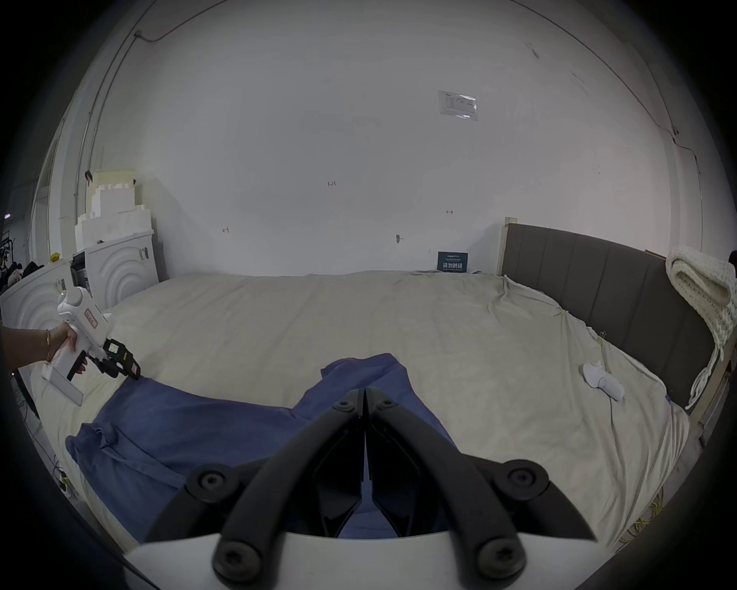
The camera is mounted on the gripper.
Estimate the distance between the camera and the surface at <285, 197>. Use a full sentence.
Seen from the camera, the surface at <285, 197> lies at a depth of 100.4 centimeters.
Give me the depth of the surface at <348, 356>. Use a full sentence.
As far as I can tell, the surface at <348, 356> is 44.6 centimeters from the camera.
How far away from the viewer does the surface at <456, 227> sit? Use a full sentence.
The surface at <456, 227> appears at a camera distance of 106.1 centimeters.
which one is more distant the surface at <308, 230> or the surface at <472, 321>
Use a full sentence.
For the surface at <308, 230> versus the surface at <472, 321>, the deeper object is the surface at <308, 230>.
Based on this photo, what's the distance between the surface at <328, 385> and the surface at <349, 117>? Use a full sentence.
The vector from the surface at <328, 385> to the surface at <349, 117> has a length of 117.0 centimeters.
